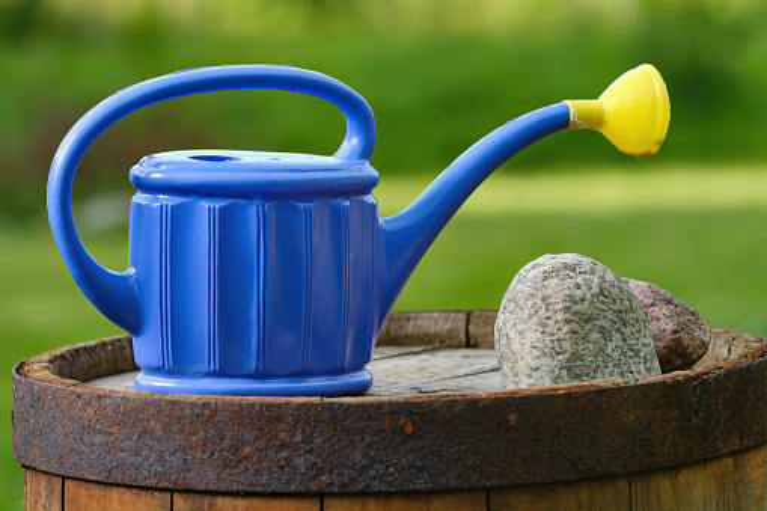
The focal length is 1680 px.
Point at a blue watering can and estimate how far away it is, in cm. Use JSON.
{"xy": [288, 232], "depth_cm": 123.7}
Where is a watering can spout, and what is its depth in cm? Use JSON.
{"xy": [472, 168], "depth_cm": 136.7}
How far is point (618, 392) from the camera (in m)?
1.17
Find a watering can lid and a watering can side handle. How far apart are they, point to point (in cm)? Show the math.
Watering can lid: pixel (252, 174), depth ≈ 123.6 cm
Watering can side handle: pixel (163, 89), depth ≈ 124.7 cm
Difference in the image plane ≈ 9.2 cm
Depth difference = 124.7 − 123.6 = 1.1 cm
Straight-line distance = √(difference in the image plane² + depth difference²) = √(9.2² + 1.1²) = 9.3 cm
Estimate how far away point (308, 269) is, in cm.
124.1
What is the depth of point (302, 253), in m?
1.24
